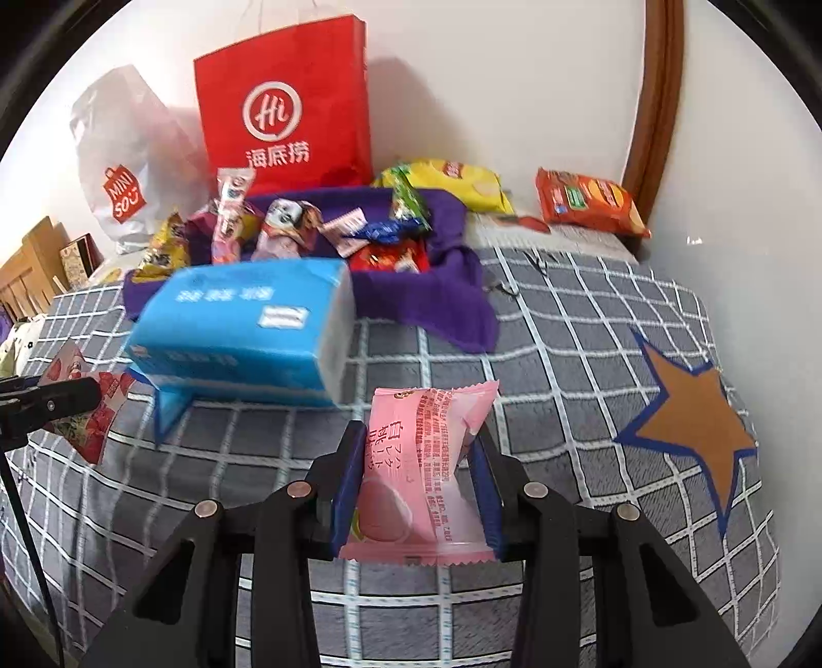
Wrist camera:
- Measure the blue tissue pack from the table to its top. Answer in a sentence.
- As it sits, the blue tissue pack is 6.2 centimetres tall.
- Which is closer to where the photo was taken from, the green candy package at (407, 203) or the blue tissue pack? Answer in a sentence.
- In the depth comparison of the green candy package at (407, 203) and the blue tissue pack, the closer one is the blue tissue pack.
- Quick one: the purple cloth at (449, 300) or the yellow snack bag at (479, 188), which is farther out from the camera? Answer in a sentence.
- Measured from the camera, the farther of the yellow snack bag at (479, 188) and the purple cloth at (449, 300) is the yellow snack bag.
